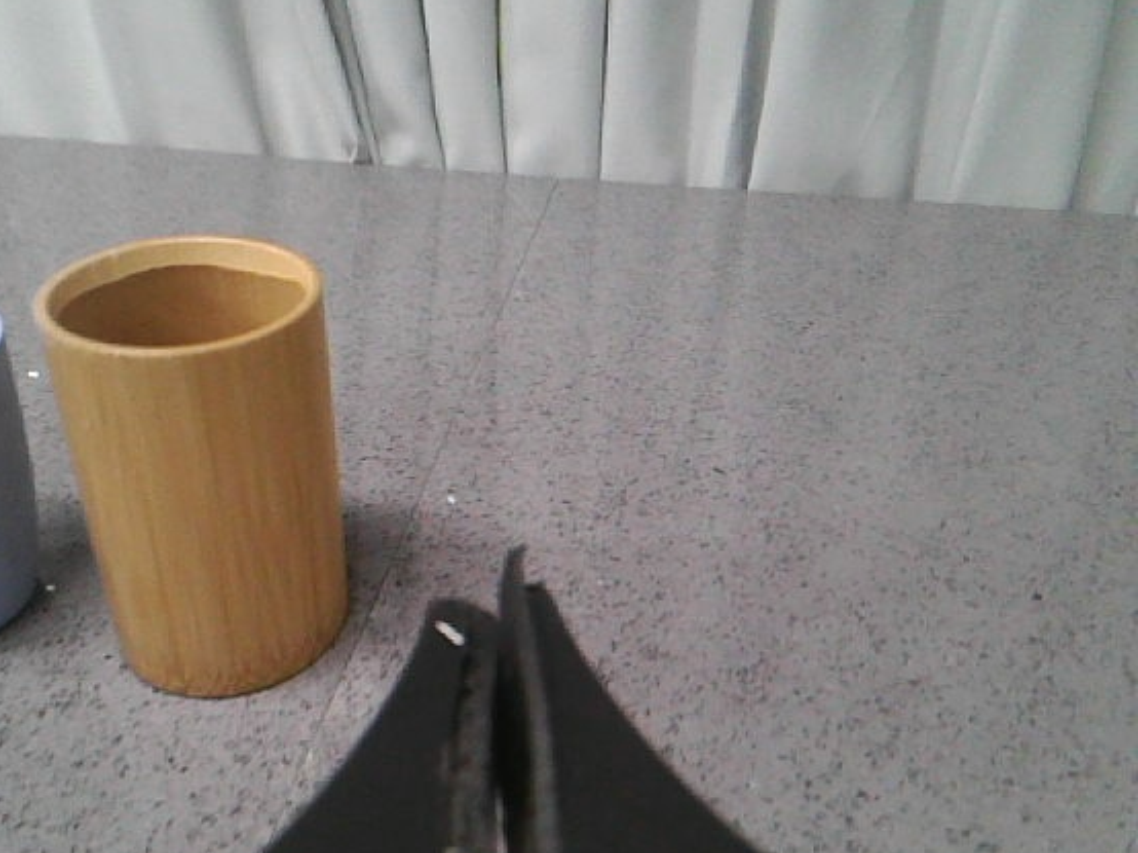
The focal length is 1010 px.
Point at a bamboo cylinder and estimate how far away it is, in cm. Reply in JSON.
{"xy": [173, 531], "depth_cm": 30.5}
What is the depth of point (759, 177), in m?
0.740
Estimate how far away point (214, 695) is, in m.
0.332
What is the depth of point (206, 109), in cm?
80.5
